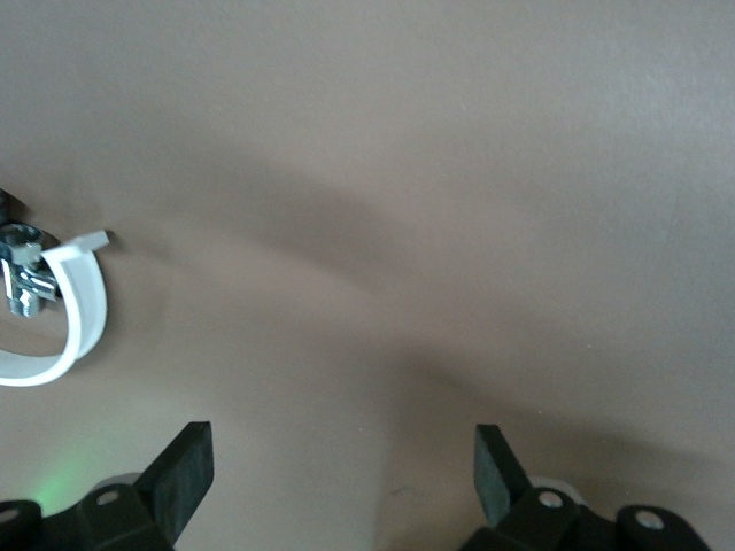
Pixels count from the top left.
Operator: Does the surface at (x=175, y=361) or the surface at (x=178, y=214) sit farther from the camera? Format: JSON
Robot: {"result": "surface at (x=175, y=361)"}
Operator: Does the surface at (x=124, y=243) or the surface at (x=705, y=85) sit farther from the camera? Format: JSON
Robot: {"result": "surface at (x=124, y=243)"}
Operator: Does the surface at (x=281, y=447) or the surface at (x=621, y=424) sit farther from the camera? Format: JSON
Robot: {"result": "surface at (x=281, y=447)"}
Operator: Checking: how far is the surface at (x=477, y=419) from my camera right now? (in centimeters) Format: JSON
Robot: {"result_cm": 29.3}
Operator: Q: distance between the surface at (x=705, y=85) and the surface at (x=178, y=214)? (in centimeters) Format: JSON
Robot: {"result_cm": 26.5}
